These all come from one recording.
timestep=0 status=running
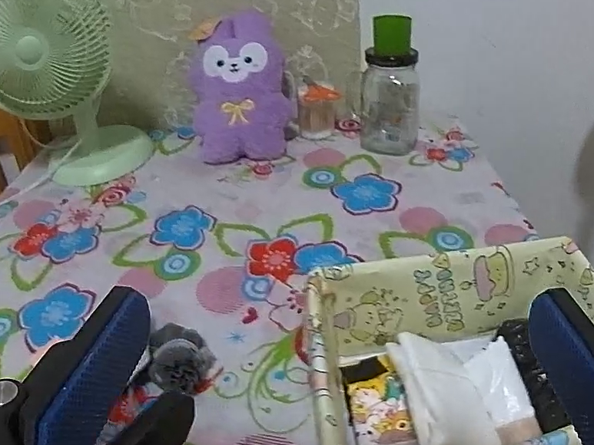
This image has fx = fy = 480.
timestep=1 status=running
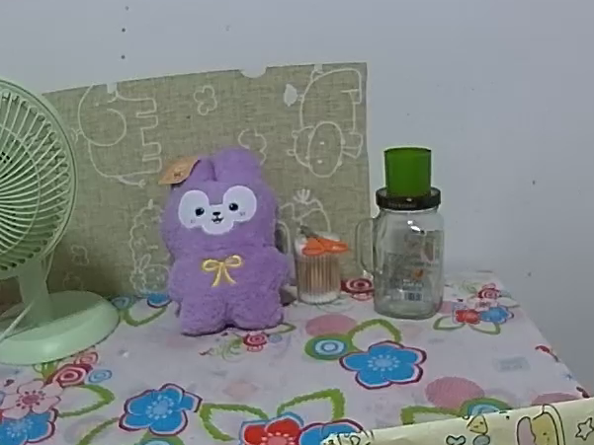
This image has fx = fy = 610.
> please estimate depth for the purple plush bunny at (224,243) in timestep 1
26.0 in
